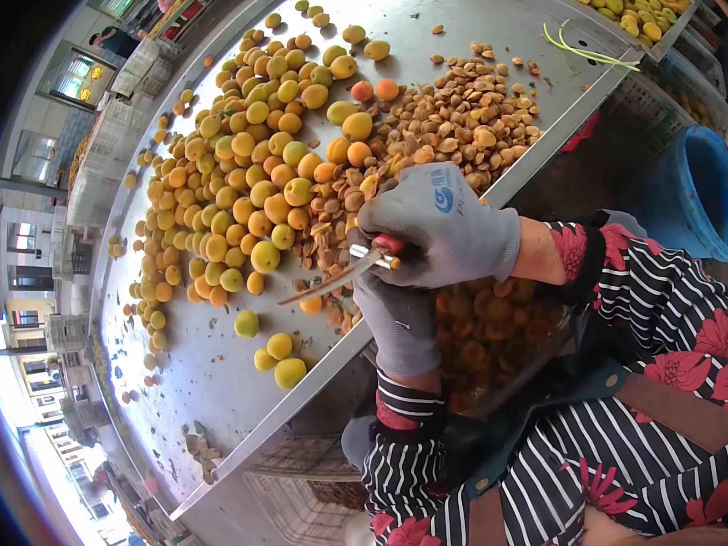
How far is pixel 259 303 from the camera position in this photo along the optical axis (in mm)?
471

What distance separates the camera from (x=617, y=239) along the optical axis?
17.2 cm

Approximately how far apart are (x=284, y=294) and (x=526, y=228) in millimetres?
368

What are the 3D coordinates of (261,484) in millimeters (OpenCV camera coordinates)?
(-391, 711, 714)

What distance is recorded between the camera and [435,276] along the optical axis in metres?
0.205

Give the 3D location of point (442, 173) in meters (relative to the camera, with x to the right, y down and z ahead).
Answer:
(0.056, -0.074, 0.193)

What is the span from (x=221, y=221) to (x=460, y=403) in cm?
58.3

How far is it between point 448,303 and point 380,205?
0.363m

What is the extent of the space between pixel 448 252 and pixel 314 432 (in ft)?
3.098

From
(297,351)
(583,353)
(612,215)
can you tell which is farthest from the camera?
(297,351)

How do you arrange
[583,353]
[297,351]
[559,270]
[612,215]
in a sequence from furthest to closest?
[297,351] → [583,353] → [612,215] → [559,270]

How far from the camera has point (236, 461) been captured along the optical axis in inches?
17.16

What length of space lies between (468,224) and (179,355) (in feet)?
2.368

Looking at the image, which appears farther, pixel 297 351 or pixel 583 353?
pixel 297 351

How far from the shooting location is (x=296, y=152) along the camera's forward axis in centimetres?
41.1

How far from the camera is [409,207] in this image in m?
0.182

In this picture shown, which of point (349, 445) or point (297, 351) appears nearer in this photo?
point (349, 445)

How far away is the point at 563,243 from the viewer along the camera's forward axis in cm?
19.2

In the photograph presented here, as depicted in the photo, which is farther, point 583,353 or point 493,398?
point 493,398

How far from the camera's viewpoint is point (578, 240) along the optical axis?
18.5cm

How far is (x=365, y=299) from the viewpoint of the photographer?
0.231 m

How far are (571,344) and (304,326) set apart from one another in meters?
0.464

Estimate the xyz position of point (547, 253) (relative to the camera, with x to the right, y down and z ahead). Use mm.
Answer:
(152, -17, 197)
